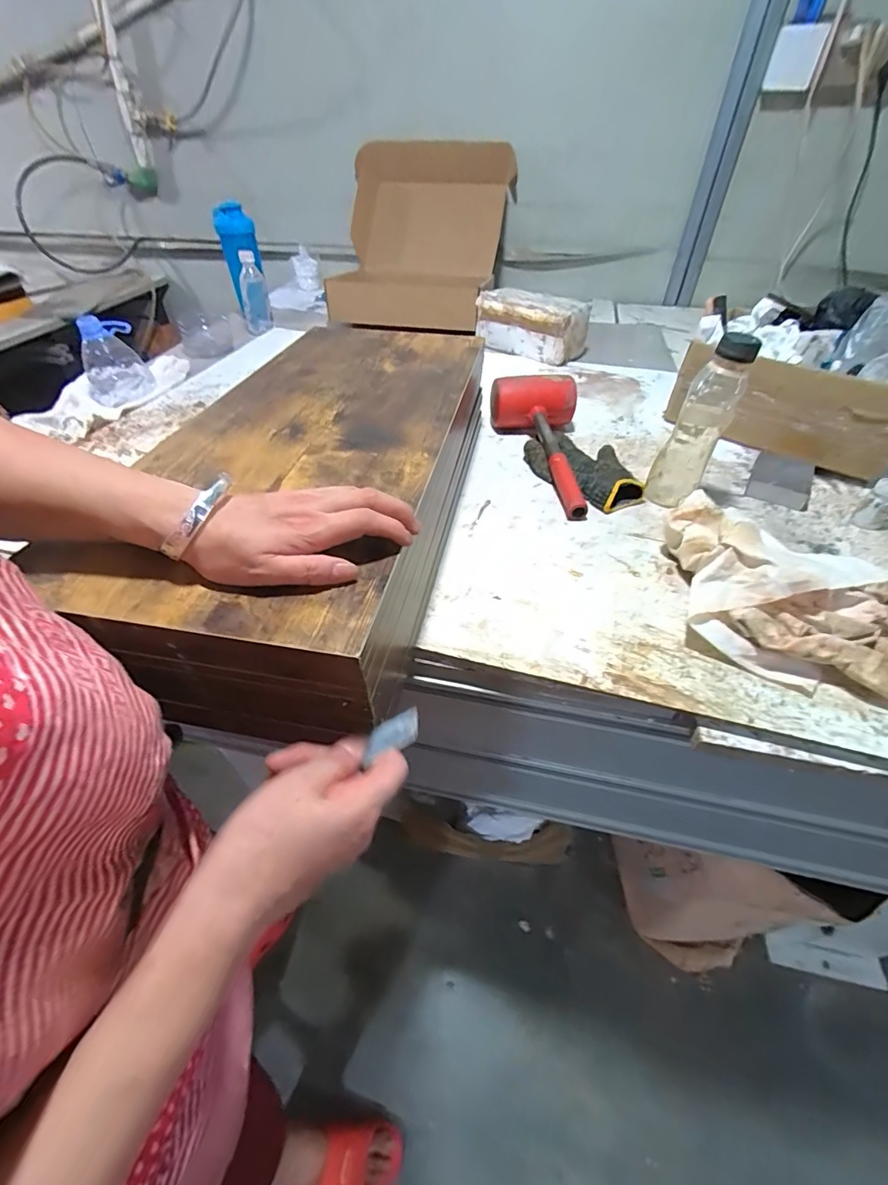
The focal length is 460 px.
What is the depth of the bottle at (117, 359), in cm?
80.8
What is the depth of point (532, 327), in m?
0.949
